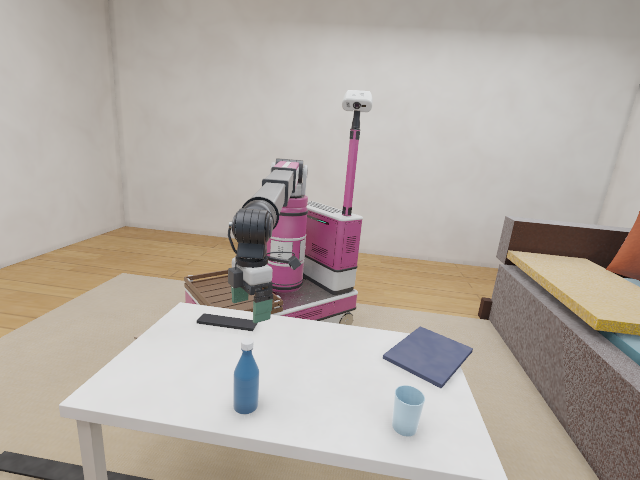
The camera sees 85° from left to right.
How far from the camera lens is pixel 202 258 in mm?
3134

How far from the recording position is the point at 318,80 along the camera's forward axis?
327.5 cm

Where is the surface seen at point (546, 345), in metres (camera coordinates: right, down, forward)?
(1.086, 0.506, 1.681)

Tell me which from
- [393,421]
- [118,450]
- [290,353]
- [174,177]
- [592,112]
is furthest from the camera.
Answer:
[174,177]

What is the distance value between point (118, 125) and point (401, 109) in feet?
9.436

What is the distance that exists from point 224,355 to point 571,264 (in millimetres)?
2091

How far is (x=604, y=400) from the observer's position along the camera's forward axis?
127.4cm

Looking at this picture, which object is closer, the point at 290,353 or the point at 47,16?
the point at 290,353

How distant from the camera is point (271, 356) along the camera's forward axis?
1.052 meters

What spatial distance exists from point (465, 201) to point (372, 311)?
5.539 ft

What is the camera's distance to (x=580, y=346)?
1437 mm

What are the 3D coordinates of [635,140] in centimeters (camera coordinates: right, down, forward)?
(263.7, -83.2, 292.9)

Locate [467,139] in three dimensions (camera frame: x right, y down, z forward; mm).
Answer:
(1364, -929, 3241)

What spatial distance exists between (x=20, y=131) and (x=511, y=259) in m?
3.622

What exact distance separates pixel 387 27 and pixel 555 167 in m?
1.977

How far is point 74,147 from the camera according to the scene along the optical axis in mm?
3137

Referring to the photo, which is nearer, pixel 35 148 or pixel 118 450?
pixel 118 450

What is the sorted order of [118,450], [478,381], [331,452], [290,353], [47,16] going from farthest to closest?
1. [47,16]
2. [478,381]
3. [118,450]
4. [290,353]
5. [331,452]

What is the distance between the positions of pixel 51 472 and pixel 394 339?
118.2cm

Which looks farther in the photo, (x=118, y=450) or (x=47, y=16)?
(x=47, y=16)

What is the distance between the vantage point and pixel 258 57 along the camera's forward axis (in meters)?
3.290

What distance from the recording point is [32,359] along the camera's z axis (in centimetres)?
164.2

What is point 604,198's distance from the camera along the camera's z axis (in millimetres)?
3221
